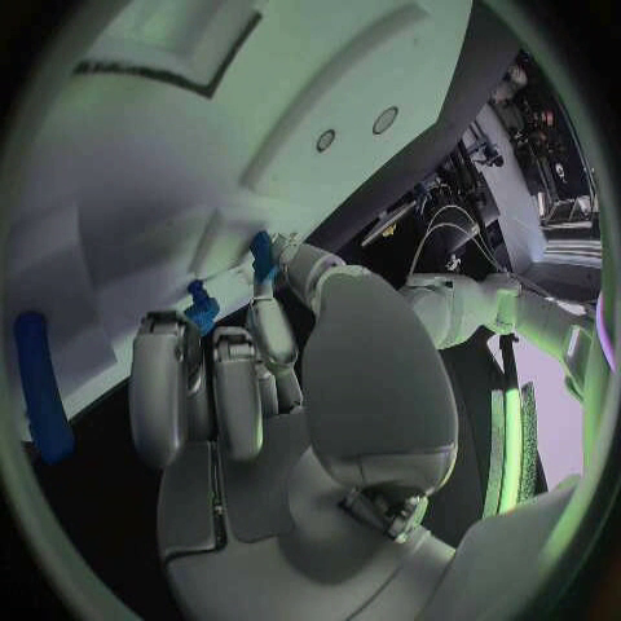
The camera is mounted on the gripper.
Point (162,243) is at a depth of 2.7 inches.
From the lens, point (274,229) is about 5.5 inches away.
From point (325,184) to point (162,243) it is 4.7 inches.
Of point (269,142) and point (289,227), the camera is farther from point (289,227).
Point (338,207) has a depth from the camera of 8.0 inches.
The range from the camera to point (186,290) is 4.9 inches.
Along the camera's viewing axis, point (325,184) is 5.0 inches out.
